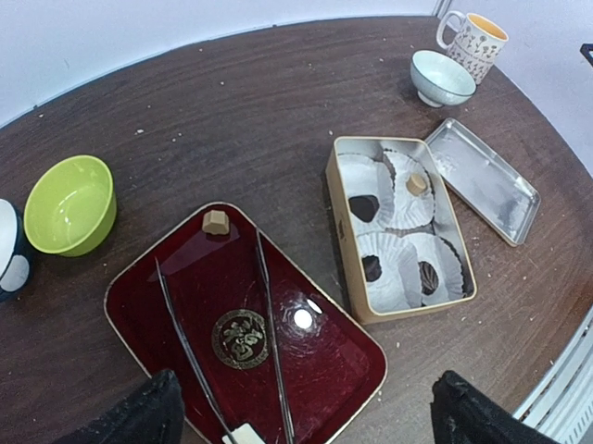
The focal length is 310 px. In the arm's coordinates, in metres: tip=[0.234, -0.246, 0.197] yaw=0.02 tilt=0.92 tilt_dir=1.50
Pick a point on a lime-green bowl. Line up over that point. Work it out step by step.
Lime-green bowl: at (70, 208)
Spot straight below the gripper: (282, 385)
Offset right in the image ~ -0.253 m
Offset up in the image ~ 0.158 m
Image right, in the arm's axes = (cos(yaw), sin(yaw)) = (cos(0.02), sin(0.02)) = (1.000, 0.020)
Image up, in the arm's axes = (-sin(yaw), cos(yaw)) = (-0.020, 1.000)
Move = offset right * image right + offset up * image up = -0.253 * (1.000, 0.020) + 0.158 * (-0.020, 1.000) = (-0.256, 0.153) m
Goal = tip + move = (0.234, -0.246) + (-0.256, 0.153) = (-0.022, -0.093) m
Distance to move = sqrt((-0.256)**2 + 0.153**2) = 0.298 m
Lined up to begin with (within 0.02 m)? 0.298 >= 0.02, so no
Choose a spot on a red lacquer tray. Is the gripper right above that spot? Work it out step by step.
Red lacquer tray: at (334, 365)
Spot straight below the gripper: (282, 385)
Offset right in the image ~ 0.048 m
Offset up in the image ~ 0.019 m
Image right, in the arm's axes = (cos(yaw), sin(yaw)) = (cos(0.02), sin(0.02)) = (1.000, 0.020)
Image up, in the arm's axes = (-sin(yaw), cos(yaw)) = (-0.020, 1.000)
Move = offset right * image right + offset up * image up = 0.048 * (1.000, 0.020) + 0.019 * (-0.020, 1.000) = (0.048, 0.020) m
Goal = tip + move = (0.234, -0.246) + (0.048, 0.020) = (0.282, -0.226) m
Distance to move = sqrt(0.048**2 + 0.020**2) = 0.052 m
Lined up (within 0.02 m)? 0.052 >= 0.02, so no
